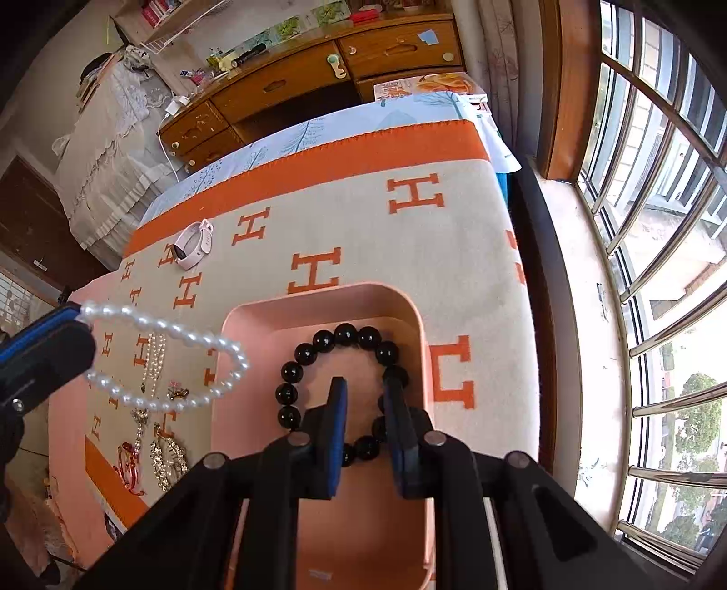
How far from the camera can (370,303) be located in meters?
0.160

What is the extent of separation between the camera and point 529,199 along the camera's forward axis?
697 millimetres

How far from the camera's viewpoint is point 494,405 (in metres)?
0.142

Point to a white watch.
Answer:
(196, 245)

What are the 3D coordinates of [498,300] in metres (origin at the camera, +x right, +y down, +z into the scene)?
(0.086, -0.008, 0.164)

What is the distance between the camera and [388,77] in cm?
60.3

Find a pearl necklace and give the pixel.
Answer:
(151, 358)

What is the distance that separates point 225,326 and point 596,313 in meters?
0.629

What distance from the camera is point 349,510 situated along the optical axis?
140 mm

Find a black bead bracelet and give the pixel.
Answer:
(345,335)

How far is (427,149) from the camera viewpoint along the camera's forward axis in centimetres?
23.5

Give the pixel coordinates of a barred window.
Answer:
(658, 226)

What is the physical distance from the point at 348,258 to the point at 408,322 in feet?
0.271

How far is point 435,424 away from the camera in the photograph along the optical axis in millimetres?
149

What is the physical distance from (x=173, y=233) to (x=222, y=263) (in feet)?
0.594

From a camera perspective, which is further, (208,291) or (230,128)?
(230,128)

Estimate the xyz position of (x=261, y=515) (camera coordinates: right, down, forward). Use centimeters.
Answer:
(-2.4, 4.6, 4.8)

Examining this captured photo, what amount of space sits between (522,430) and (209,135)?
124.0cm

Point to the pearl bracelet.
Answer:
(191,338)

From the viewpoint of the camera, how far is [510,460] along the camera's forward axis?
0.065 metres

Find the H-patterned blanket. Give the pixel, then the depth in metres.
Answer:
(363, 218), 0.224 metres

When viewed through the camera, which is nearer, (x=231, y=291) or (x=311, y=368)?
(x=311, y=368)
